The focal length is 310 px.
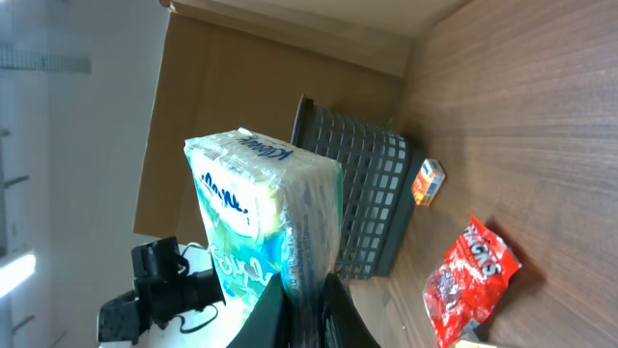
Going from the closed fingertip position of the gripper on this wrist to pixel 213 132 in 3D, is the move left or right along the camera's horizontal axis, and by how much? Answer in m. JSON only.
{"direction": "left", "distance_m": 0.284}

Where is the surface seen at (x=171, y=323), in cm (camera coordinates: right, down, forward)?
(-21.2, 23.6, 49.0)

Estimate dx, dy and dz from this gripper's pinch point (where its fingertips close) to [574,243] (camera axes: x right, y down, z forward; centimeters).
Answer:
(24.7, 2.9, 19.1)

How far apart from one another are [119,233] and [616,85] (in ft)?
9.054

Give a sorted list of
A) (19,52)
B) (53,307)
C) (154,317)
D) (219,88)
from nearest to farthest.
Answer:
(154,317) → (219,88) → (19,52) → (53,307)

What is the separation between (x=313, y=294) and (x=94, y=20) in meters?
2.760

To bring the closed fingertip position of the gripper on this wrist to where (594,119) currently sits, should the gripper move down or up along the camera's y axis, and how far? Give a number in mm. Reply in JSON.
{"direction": "up", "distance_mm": 86}

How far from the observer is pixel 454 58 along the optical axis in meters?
0.607

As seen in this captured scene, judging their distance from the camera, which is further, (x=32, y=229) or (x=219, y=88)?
(x=32, y=229)

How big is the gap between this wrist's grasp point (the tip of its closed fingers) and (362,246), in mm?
628

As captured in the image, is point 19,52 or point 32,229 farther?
point 32,229

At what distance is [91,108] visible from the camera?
2.223m

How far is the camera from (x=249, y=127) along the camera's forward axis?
96.8 centimetres

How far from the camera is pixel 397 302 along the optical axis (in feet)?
2.107

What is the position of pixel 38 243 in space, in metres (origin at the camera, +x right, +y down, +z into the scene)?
(-1.859, 0.482, 2.152)

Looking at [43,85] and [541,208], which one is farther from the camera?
[43,85]

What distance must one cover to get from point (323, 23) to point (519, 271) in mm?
816

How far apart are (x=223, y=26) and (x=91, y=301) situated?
251.6 centimetres

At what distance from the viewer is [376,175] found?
2.112 ft

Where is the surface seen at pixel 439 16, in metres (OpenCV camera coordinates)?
(0.310, -0.362, 0.719)

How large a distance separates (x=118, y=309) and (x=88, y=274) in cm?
244.8

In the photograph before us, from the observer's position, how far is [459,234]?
471 mm

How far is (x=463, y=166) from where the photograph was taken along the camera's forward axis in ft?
1.641

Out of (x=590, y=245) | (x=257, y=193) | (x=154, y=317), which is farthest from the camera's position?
(x=154, y=317)

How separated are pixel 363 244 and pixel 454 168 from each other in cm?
26.5

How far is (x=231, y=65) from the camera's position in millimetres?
945

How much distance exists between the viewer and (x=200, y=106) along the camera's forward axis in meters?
0.955
